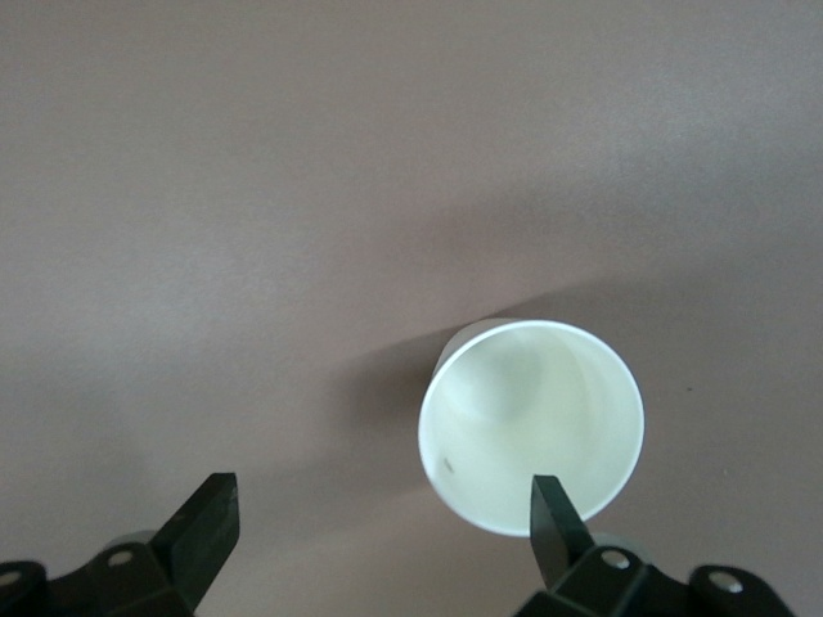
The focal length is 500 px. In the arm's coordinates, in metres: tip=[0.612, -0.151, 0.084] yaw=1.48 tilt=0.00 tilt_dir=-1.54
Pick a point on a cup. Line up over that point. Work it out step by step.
Cup: at (530, 397)
Spot straight below the gripper: (395, 420)
Offset right in the picture ≈ 0.068 m
Offset up in the picture ≈ 0.011 m
Picture right, in the arm's axes = (cos(yaw), sin(yaw)) = (cos(1.48), sin(1.48)) = (0.091, 0.996)
Picture up, in the arm's axes = (-sin(yaw), cos(yaw)) = (-0.996, 0.091)
Move = offset right * picture right + offset up * picture up = 0.068 * (0.091, 0.996) + 0.011 * (-0.996, 0.091) = (-0.005, 0.069) m
Target = tip + move = (0.612, -0.151) + (-0.005, 0.069) = (0.607, -0.082) m
Length of the move = sqrt((-0.005)^2 + 0.069^2) = 0.069 m
Lined up already (within 0.02 m)? 0.069 >= 0.02, so no
